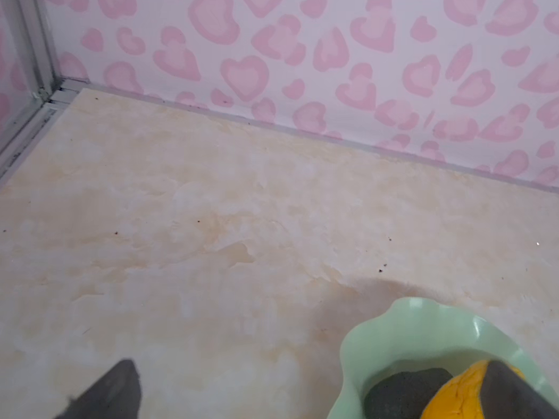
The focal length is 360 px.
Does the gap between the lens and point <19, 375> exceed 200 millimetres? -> yep
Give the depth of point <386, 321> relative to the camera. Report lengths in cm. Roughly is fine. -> 34 centimetres
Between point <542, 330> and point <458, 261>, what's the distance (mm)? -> 119 millimetres
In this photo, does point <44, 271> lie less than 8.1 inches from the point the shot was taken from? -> nope
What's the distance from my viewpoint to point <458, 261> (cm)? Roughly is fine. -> 47 centimetres
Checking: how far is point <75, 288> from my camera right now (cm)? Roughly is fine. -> 37 centimetres
